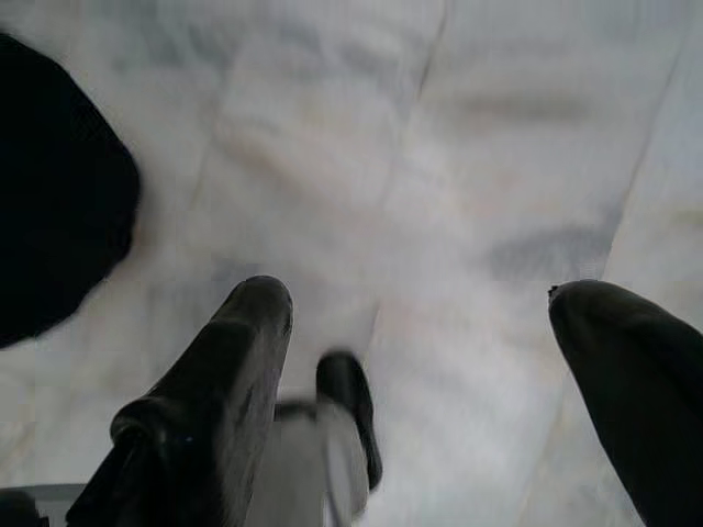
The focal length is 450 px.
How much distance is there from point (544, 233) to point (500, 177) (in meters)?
0.096

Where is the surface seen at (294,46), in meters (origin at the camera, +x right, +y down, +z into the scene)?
(-0.083, -0.301, 0.629)

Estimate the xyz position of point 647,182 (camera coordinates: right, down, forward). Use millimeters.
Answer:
(393, -99, 584)

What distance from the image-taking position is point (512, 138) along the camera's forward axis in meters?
0.599

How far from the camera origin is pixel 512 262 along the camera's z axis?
59.8cm

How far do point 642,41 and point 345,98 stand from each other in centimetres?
40.3

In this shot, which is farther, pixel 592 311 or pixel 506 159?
pixel 506 159

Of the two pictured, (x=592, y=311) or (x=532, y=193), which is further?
(x=532, y=193)

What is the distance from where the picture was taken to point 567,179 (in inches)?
23.32

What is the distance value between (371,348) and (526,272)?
0.772 ft

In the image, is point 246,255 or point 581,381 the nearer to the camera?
point 581,381

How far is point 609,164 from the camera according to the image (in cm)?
58.8

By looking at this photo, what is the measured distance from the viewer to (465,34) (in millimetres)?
607

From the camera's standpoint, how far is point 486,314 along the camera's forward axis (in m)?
0.601

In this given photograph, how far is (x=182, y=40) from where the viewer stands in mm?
656

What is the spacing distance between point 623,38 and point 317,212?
1.550ft

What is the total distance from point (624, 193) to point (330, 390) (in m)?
0.473

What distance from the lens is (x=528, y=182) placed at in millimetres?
597

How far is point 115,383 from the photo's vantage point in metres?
0.649

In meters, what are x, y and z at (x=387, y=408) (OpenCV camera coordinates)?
(0.047, 0.210, 0.607)

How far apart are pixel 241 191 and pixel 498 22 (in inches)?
16.84
